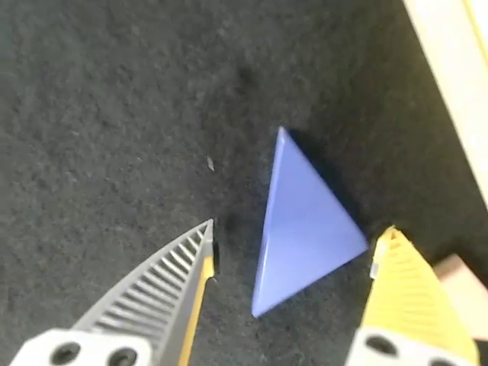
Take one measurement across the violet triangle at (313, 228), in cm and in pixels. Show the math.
Actual size: about 3.7 cm
Edge pixels: (264, 221), (367, 236)
Apparent size = sqrt((367 - 264)^2 + (236 - 221)^2) = 104 px
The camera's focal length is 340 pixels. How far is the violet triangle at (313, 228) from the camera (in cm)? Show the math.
Depth = focal length * actual size / apparent size = 340 * 3.7 / 104 = 12.1 cm
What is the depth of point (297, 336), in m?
0.139
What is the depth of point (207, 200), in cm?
13.3
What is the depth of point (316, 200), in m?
0.123
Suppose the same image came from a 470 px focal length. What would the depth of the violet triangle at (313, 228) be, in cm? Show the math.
Depth = focal length * actual size / apparent size = 470 * 3.7 / 104 = 16.7 cm
